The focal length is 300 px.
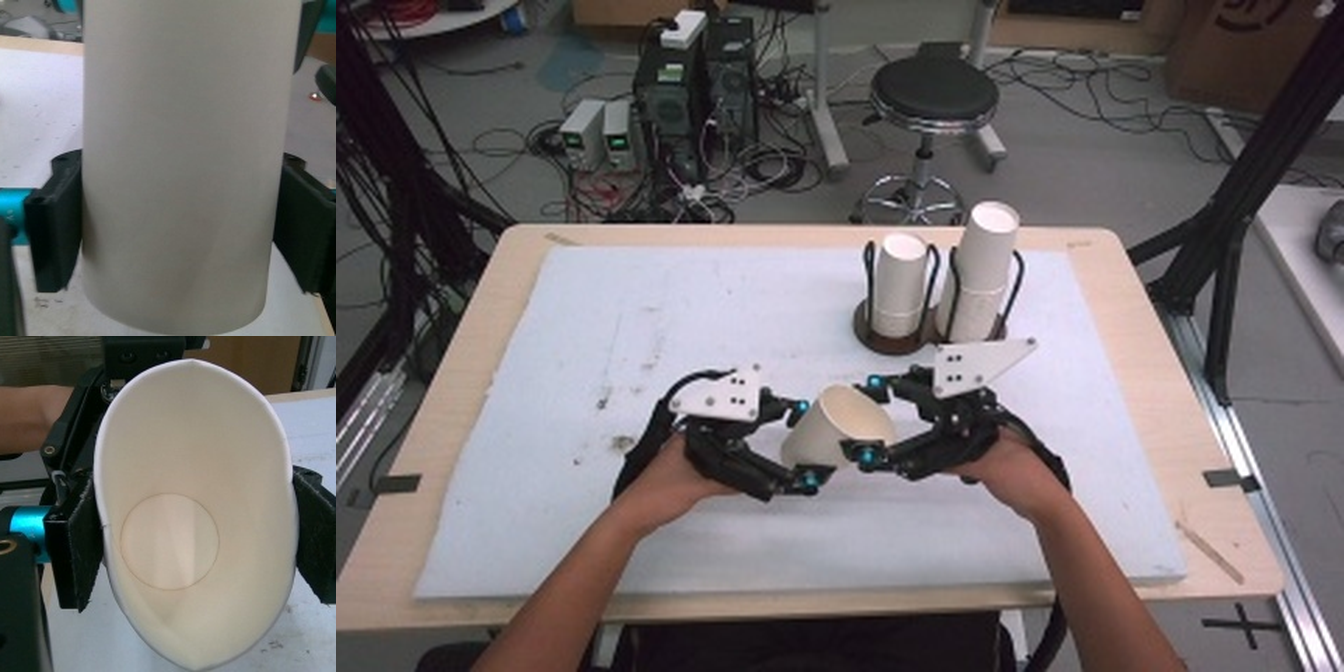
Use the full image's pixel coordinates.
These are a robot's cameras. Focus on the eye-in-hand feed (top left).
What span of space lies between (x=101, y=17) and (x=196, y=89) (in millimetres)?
28

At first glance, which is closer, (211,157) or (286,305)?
(211,157)

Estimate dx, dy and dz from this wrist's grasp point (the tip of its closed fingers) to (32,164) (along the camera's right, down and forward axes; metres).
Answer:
(-0.120, -0.010, 0.145)

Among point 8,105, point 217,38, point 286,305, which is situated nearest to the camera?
point 217,38

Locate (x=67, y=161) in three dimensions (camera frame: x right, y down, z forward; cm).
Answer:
(-3.1, -0.2, 9.3)

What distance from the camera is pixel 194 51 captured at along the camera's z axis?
6.4 cm

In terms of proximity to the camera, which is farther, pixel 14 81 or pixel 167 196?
pixel 14 81

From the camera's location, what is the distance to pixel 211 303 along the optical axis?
79mm

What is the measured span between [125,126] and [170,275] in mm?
38

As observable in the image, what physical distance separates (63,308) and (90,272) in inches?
4.06

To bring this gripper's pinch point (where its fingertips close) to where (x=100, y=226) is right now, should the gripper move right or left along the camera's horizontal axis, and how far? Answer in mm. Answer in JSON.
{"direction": "left", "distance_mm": 20}

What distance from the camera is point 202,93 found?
0.067m

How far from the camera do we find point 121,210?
0.249 ft

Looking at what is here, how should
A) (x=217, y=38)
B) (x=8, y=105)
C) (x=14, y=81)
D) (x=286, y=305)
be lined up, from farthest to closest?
(x=14, y=81) > (x=8, y=105) > (x=286, y=305) > (x=217, y=38)

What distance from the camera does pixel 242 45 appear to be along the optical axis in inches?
2.61

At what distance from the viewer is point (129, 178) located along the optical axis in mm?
73

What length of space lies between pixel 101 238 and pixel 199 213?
0.091 feet

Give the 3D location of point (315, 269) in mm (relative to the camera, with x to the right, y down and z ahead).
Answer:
(36, 25, 77)

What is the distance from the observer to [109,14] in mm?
67

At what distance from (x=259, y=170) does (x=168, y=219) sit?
2.6 centimetres

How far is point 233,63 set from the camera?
66 millimetres

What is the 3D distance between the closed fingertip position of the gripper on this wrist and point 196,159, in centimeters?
4.5

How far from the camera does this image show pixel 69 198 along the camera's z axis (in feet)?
0.262

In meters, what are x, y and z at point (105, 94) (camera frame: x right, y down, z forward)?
(-0.015, -0.018, 0.072)

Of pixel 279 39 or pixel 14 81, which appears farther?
pixel 14 81

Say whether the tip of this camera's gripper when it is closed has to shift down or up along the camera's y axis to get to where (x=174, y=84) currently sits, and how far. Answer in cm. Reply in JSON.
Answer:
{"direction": "up", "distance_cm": 2.5}

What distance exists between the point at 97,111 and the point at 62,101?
0.990 feet
